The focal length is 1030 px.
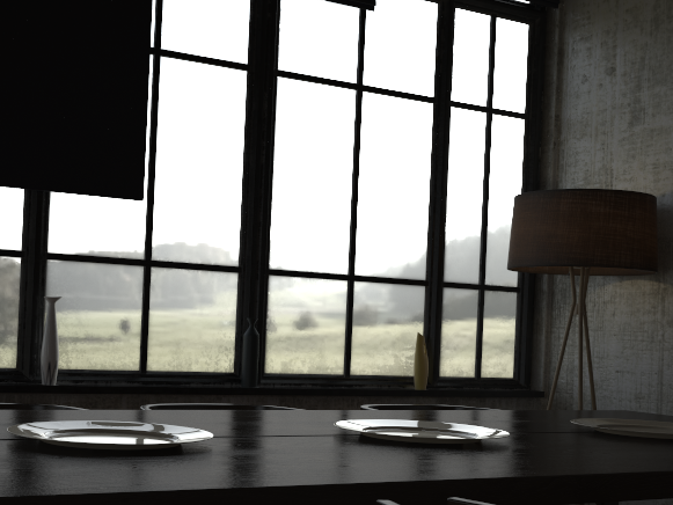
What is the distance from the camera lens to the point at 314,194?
5506 millimetres

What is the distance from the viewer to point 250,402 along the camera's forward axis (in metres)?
5.13

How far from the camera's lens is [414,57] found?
5.89 metres

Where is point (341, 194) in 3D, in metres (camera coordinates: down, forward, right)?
(-0.31, 5.60, 0.02)

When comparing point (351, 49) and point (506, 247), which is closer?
point (351, 49)

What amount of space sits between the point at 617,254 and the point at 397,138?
4.52 feet

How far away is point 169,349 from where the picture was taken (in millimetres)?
5015

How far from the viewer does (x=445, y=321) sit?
5947mm

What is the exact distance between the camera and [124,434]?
2719 millimetres

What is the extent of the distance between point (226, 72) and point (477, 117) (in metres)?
1.64

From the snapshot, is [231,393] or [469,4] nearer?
[231,393]

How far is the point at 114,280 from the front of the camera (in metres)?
4.87

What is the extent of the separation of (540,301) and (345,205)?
4.76 feet

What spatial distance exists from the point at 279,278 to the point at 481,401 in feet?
4.76

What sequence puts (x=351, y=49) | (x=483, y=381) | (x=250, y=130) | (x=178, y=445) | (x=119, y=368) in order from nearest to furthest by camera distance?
(x=178, y=445)
(x=119, y=368)
(x=250, y=130)
(x=351, y=49)
(x=483, y=381)

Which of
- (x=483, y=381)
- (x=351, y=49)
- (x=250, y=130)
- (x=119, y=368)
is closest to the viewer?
(x=119, y=368)

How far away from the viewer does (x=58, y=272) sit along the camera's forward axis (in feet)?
15.5

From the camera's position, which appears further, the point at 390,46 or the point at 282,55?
the point at 390,46

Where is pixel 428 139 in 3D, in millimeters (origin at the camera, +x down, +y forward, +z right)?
(-633, 5924, 510)

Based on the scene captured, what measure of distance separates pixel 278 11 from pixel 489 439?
3017mm

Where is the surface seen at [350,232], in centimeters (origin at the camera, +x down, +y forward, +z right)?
(-11, 562, 7)

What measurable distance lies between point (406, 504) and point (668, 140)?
3.99 m

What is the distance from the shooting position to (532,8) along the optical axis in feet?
20.8
